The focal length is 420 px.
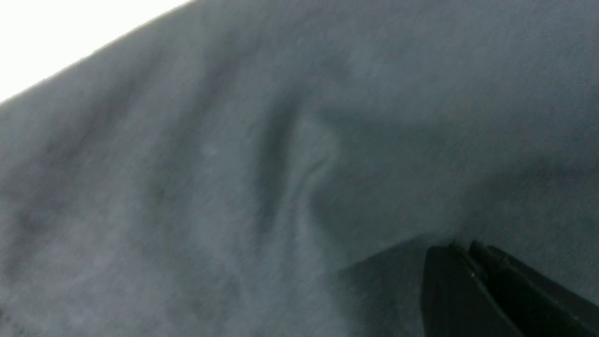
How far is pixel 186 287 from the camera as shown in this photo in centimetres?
12.6

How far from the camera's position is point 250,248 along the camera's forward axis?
0.412ft

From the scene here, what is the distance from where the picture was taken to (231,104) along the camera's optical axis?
121 mm

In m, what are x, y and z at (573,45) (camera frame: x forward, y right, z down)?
(0.117, 0.075, -0.035)

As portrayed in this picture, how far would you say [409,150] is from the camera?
12.3 cm

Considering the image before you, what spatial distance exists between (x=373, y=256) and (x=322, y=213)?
21 mm

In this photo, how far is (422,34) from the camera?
0.390 ft

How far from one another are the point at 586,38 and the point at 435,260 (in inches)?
2.93

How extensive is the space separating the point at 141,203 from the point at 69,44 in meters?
0.047

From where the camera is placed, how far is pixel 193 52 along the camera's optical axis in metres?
0.117

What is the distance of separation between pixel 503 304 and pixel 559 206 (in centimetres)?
4.6

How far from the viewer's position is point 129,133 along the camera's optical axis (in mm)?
122

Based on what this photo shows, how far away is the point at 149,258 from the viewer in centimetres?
12.6

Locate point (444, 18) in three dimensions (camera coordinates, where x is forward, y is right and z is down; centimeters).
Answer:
(11.8, 4.0, -4.3)

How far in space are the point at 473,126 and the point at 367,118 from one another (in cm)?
3.0

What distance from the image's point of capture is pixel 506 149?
121mm

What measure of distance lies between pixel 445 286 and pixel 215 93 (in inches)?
3.13

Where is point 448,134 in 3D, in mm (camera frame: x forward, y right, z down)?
(121, 42, -11)
